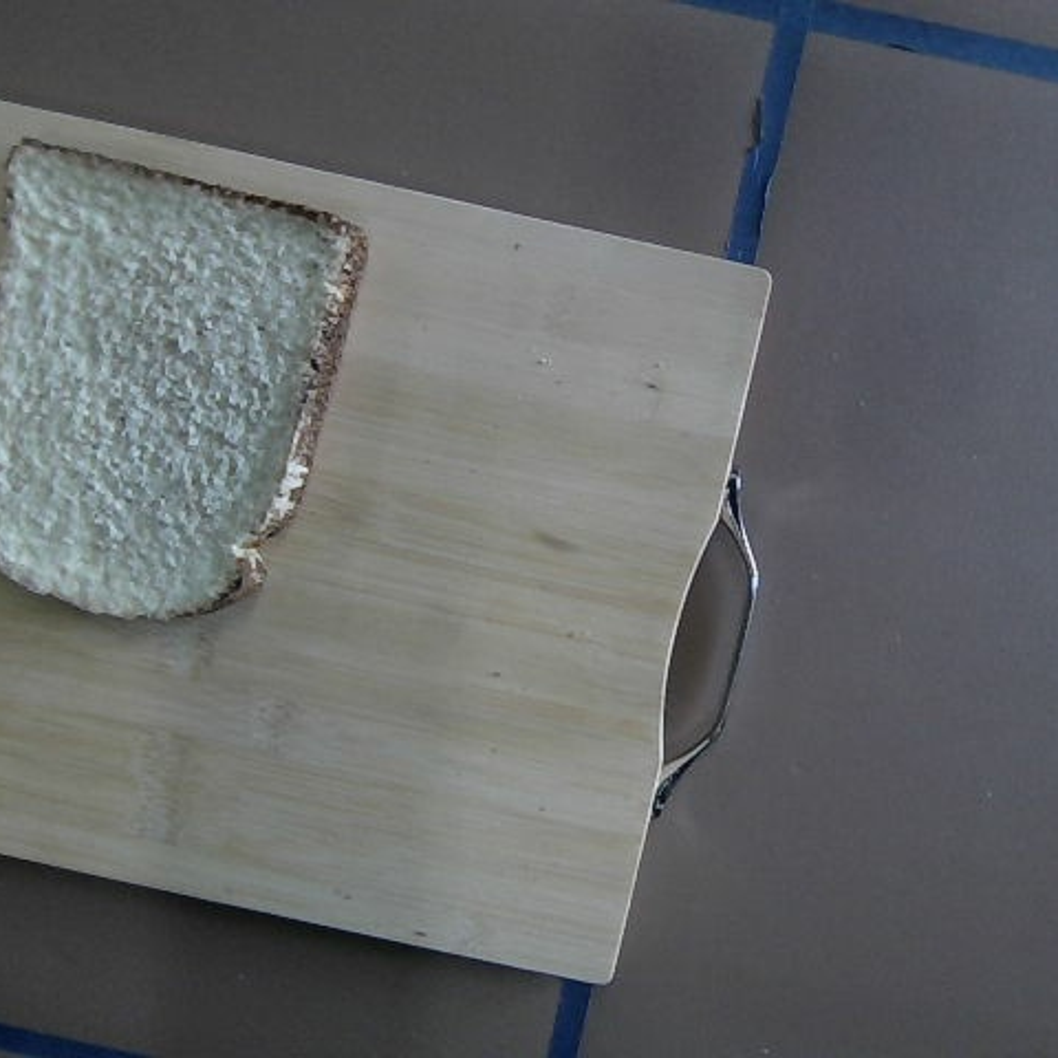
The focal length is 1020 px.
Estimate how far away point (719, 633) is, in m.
0.341
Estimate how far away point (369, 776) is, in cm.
33.1
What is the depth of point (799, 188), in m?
0.333
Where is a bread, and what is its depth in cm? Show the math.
Location: (164, 342)
Opposite edges: (86, 609), (194, 182)
Apparent size = sqrt((194 - 86)^2 + (609 - 182)^2) = 440 px
Physical size: about 14.0 cm
Depth = focal length * physical size / apparent size = 1020 * 14.0 / 440 = 32.5 cm
